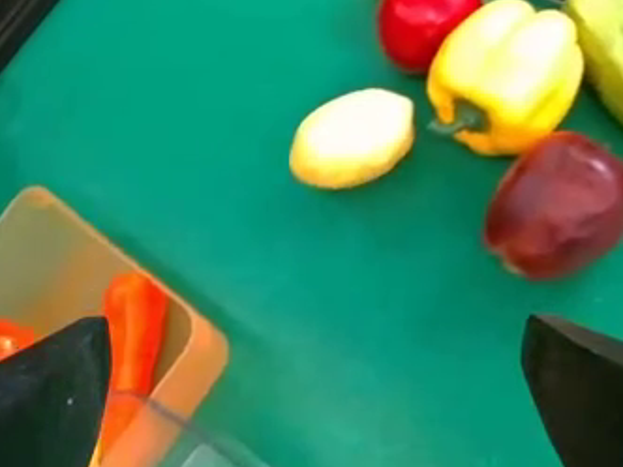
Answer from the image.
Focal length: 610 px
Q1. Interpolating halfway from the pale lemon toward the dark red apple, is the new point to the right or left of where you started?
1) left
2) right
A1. 2

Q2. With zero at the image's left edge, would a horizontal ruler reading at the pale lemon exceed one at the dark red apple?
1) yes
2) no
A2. 2

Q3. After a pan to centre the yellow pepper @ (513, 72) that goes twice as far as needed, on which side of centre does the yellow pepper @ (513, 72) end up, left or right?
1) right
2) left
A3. 2

